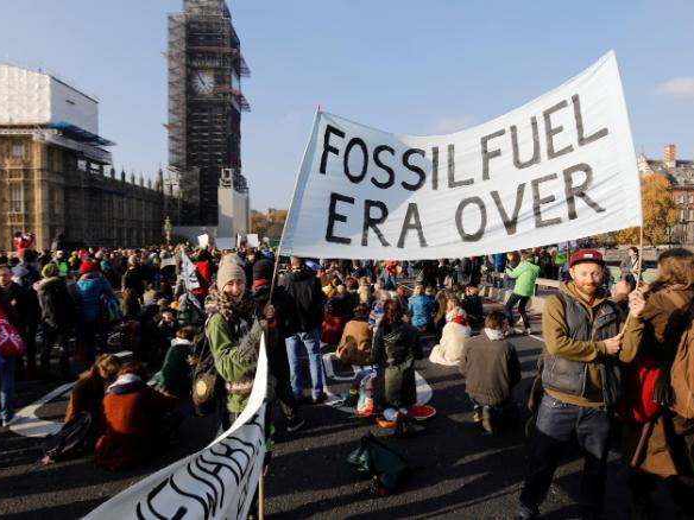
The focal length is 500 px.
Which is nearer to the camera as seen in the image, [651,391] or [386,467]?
[651,391]

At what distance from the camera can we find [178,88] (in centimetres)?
6553

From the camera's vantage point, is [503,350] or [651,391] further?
[503,350]

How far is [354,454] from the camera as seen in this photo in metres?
4.08

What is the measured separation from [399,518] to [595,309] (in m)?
1.92

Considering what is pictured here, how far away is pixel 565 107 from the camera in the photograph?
130 inches

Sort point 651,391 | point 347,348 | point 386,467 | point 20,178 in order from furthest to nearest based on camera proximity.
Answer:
point 20,178 > point 347,348 > point 386,467 > point 651,391

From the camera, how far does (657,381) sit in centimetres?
311

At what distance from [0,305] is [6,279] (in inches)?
34.5

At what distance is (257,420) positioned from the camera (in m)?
2.30

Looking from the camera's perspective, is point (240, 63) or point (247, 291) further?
point (240, 63)

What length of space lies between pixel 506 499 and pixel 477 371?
142 cm

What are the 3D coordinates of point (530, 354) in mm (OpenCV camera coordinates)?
(2983, 1535, 8253)

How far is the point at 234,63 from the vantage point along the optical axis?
7019 centimetres

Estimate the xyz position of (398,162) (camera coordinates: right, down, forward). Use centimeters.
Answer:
(37, -70, 363)

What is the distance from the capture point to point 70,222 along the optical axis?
45842 millimetres

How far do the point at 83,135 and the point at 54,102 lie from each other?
14.6 ft

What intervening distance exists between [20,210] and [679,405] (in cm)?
5076

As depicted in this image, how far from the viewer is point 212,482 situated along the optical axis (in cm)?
184

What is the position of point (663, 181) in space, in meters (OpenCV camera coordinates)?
(40.85, -10.19, 65.80)

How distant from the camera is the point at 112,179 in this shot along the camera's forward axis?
52388 mm

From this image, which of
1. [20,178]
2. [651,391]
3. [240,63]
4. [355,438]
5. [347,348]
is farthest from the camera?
[240,63]

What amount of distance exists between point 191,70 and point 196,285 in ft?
212
